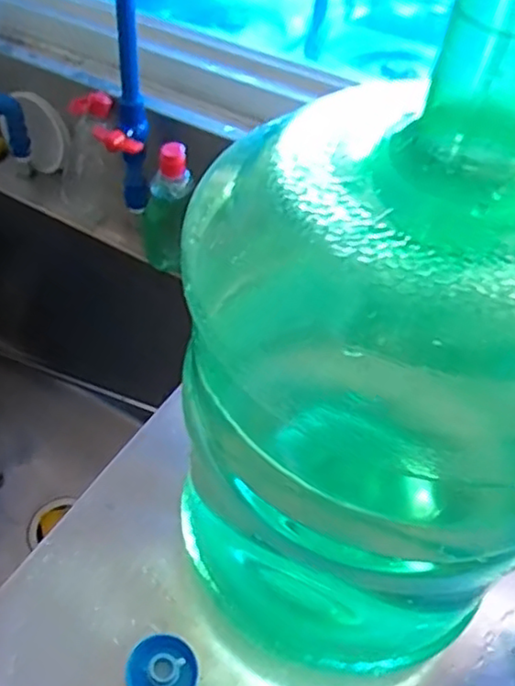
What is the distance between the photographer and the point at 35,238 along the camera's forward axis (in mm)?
1107

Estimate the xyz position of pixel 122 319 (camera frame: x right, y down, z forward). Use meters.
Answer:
(-0.266, -0.045, 1.282)

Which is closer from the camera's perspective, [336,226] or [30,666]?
[336,226]

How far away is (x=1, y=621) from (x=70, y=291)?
29.66 inches

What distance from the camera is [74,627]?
0.535m

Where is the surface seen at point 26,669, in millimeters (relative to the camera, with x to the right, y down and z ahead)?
(-186, 262, 508)

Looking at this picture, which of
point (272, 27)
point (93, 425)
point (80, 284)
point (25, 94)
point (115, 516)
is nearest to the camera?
point (115, 516)

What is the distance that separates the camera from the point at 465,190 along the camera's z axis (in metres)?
0.299

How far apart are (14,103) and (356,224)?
70.4 centimetres

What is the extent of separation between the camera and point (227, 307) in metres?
0.313

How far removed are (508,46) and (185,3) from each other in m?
0.874

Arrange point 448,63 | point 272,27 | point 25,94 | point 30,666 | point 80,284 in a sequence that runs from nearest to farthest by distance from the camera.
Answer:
point 448,63 < point 30,666 < point 25,94 < point 272,27 < point 80,284

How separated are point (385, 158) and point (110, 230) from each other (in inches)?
24.35

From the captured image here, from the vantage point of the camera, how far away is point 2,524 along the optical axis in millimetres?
1025

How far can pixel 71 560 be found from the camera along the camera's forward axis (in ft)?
1.856

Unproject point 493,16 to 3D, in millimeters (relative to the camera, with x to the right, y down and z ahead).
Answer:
(89, -124, 271)

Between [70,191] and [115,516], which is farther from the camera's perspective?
[70,191]

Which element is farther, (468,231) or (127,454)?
(127,454)

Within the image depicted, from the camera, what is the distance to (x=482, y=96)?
0.961 ft

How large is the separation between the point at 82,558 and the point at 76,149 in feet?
1.685

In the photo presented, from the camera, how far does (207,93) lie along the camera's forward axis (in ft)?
2.781

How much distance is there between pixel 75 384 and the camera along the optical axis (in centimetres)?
133.1

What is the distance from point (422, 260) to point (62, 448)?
1.204 metres
